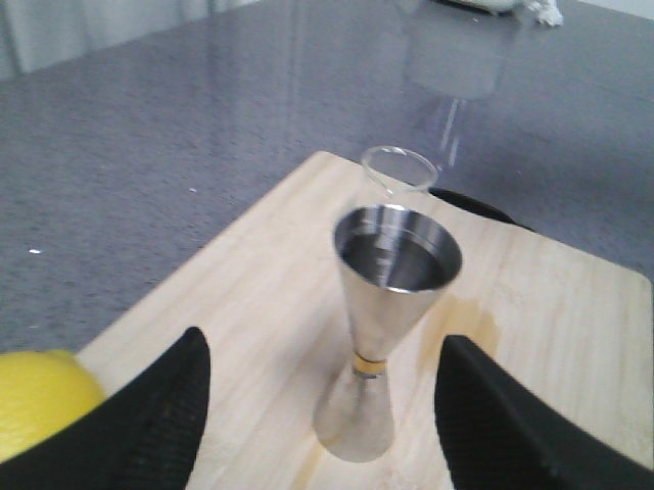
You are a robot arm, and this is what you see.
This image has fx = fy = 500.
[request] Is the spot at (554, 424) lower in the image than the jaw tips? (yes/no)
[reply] Yes.
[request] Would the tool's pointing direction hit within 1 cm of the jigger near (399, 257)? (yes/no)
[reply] No.
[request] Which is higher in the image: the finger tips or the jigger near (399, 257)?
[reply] The jigger near (399, 257).
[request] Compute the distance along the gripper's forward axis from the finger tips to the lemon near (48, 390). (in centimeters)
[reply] 5.3 cm.
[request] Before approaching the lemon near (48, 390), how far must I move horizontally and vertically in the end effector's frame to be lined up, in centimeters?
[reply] 9.8 cm to the left, 4.7 cm down.
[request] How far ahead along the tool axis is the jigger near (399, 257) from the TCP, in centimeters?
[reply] 8.7 cm.
